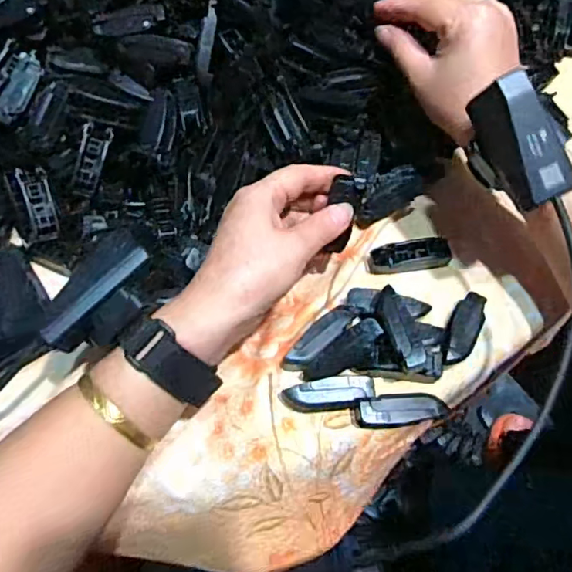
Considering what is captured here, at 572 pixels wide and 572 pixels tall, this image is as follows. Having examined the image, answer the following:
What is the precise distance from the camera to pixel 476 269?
0.387 metres

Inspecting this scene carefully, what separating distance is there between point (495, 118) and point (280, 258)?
13.7cm

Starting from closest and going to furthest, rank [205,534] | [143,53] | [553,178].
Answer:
[553,178] → [205,534] → [143,53]

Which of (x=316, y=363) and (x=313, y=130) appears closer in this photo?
(x=316, y=363)

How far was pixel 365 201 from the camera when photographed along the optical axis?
1.286ft

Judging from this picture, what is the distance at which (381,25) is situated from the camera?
366 millimetres

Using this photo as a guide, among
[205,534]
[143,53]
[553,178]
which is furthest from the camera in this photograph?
[143,53]

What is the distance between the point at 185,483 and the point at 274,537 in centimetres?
7.1

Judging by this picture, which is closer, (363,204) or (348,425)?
(348,425)

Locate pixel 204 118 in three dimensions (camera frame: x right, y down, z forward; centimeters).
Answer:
(-5.6, -11.4, 37.0)

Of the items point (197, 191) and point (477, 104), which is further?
point (197, 191)

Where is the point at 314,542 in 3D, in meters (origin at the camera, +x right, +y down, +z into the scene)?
(0.019, 0.170, 0.363)

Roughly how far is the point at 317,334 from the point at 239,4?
22.9 centimetres

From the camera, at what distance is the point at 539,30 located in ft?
1.542

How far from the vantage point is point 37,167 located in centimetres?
36.2

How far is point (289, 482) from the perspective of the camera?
1.090 feet

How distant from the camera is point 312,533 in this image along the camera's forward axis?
0.359m

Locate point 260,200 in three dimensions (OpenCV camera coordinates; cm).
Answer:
(-1.4, -4.9, 30.9)

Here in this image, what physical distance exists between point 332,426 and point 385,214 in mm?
151

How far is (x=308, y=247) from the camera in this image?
0.304 meters

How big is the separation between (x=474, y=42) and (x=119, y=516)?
0.356m

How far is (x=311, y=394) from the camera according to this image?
1.086 feet

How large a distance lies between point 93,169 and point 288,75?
151mm
